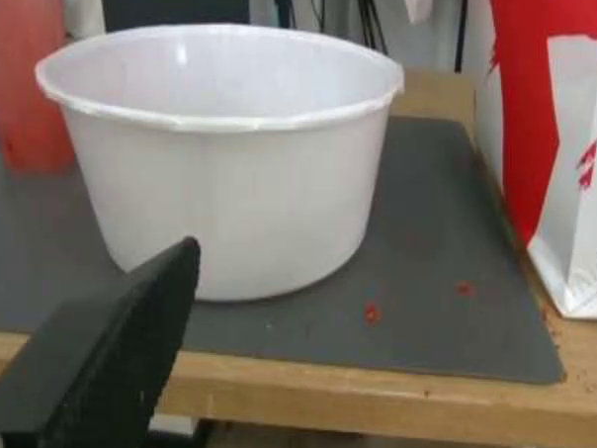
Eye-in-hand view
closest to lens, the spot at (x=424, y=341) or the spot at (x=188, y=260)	the spot at (x=188, y=260)
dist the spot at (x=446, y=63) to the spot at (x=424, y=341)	309 cm
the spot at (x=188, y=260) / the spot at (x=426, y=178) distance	38 cm
